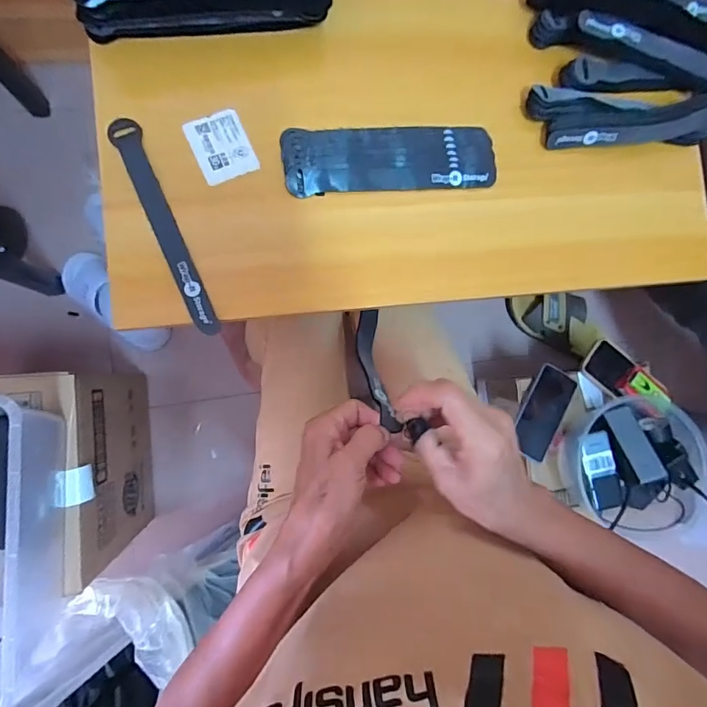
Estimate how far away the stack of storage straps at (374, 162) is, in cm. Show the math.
Edges: (282, 163), (494, 159)
True size across the line of sight ≈ 19.9 cm
Size in the image = sqrt((494 - 282)^2 + (163 - 159)^2) = 212 px
Focal length ≈ 430 px
Depth = focal length * true size / size in the image = 430 * 19.9 / 212 = 40.4 cm
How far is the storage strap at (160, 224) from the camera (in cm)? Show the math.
Edges: (118, 119), (216, 333)
True size across the line of sight ≈ 20.2 cm
Size in the image = sqrt((216 - 118)^2 + (333 - 119)^2) = 235 px
Depth = focal length * true size / size in the image = 430 * 20.2 / 235 = 37.0 cm
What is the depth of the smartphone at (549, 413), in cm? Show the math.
Edges: (561, 370), (522, 453)
True size across the line of sight ≈ 16.3 cm
Size in the image = sqrt((561 - 522)^2 + (453 - 370)^2) = 92 px
Depth = focal length * true size / size in the image = 430 * 16.3 / 92 = 76.2 cm
